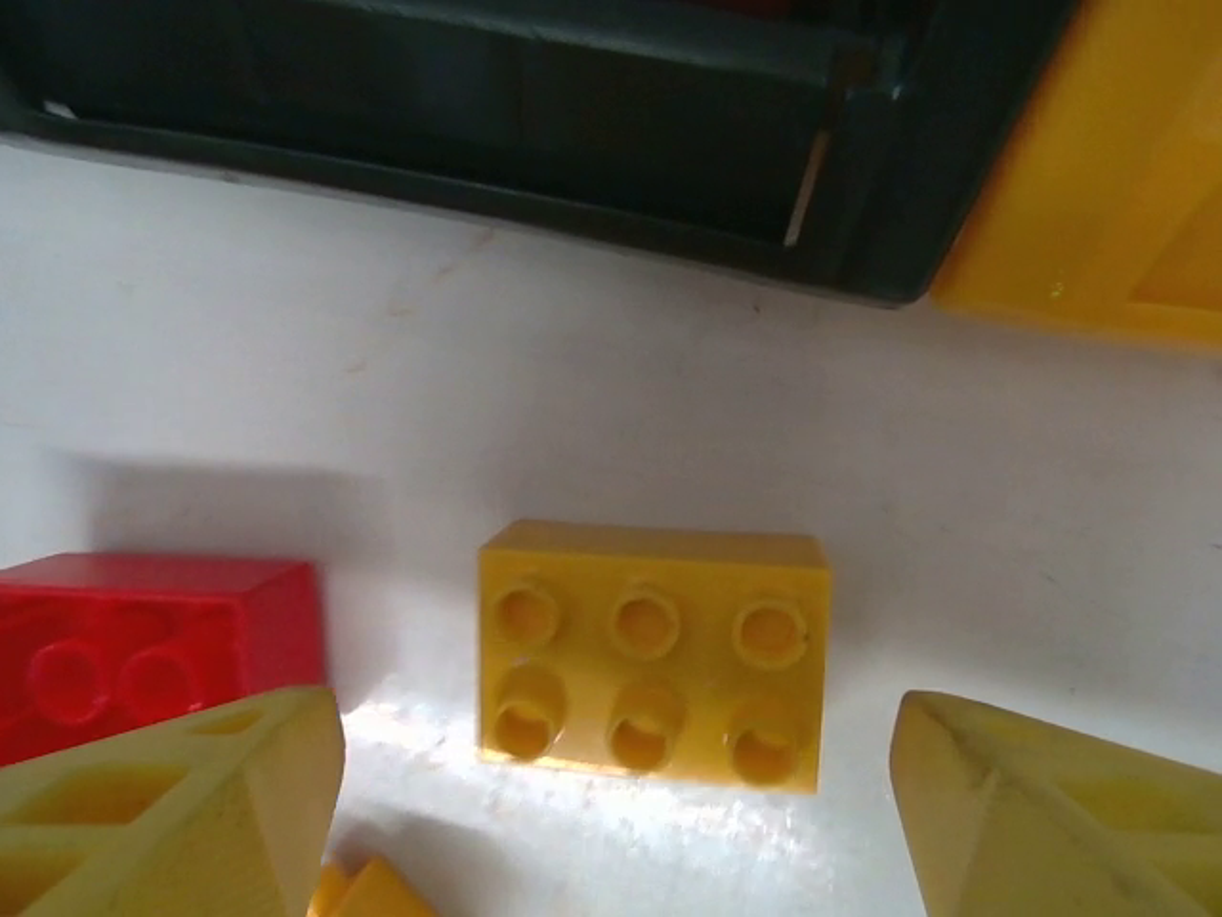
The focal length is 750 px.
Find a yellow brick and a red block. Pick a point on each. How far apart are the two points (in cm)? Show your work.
Yellow brick: pixel (646, 650), depth ≈ 10.0 cm
Red block: pixel (117, 640), depth ≈ 11.3 cm
Difference across the image ≈ 8.0 cm
Depth difference = 11.3 - 10.0 = 1.3 cm
Total distance = sqrt(difference across the image^2 + depth difference^2) = sqrt(8.0^2 + 1.3^2) = 8.1 cm
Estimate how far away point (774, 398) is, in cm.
11.4
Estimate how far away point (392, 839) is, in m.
0.134
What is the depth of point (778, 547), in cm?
10.8
